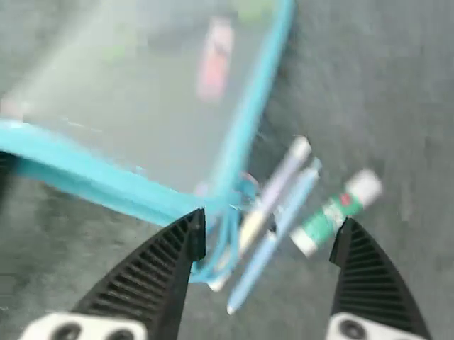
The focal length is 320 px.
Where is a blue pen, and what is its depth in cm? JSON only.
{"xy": [306, 180], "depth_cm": 26.9}
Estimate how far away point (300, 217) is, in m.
0.27
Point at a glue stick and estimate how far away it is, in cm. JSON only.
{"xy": [363, 189], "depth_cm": 27.2}
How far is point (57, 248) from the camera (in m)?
0.27
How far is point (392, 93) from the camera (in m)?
0.28
